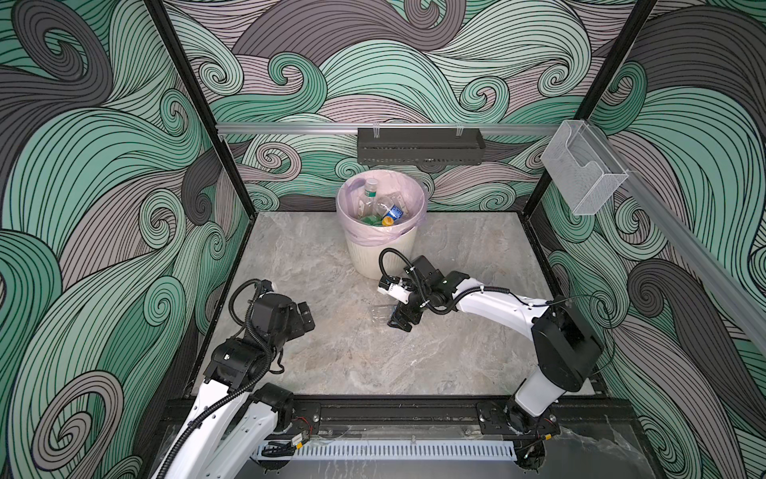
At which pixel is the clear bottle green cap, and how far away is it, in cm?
(369, 208), 97.1 cm
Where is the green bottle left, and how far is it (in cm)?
(373, 220), 92.1 cm
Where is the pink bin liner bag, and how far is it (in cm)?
(352, 188), 94.1 cm
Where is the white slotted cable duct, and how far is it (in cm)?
(492, 450), 71.0 cm
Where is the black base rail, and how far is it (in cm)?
(318, 416), 74.8 cm
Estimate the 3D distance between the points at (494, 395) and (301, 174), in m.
0.984
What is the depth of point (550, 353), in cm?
45.3
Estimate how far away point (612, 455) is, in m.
0.699
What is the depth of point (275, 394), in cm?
66.5
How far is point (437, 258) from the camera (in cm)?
107.2
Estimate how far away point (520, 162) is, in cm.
109.5
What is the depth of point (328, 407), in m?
0.779
